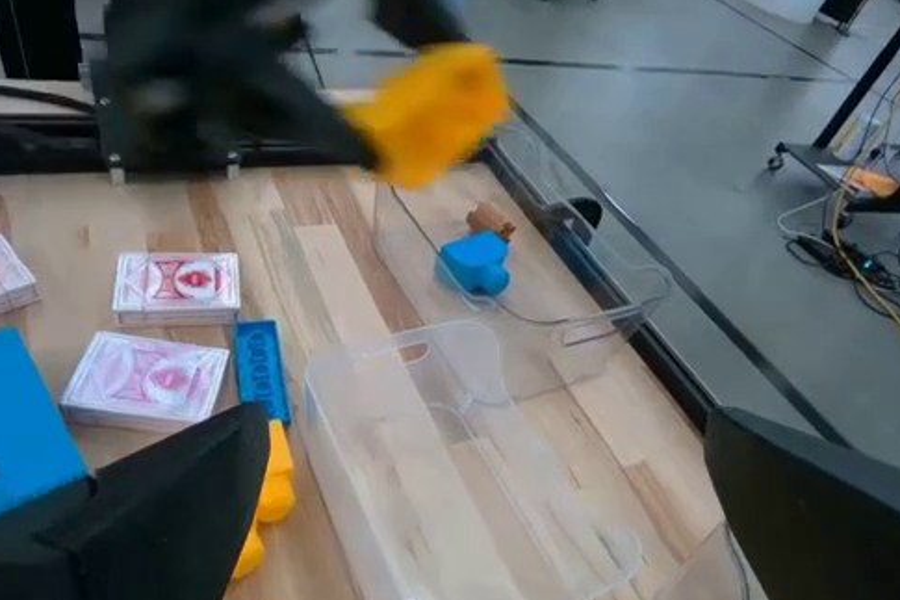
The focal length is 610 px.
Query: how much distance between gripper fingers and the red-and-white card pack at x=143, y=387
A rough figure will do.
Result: I'd put it at 36 centimetres.
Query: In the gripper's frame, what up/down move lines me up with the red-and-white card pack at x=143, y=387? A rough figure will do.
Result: Shift 13 centimetres down.
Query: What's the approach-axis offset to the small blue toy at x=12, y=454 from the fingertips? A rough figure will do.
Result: 20 centimetres ahead.
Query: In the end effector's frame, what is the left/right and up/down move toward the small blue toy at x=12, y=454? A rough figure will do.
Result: It's 25 centimetres to the left and 13 centimetres down.
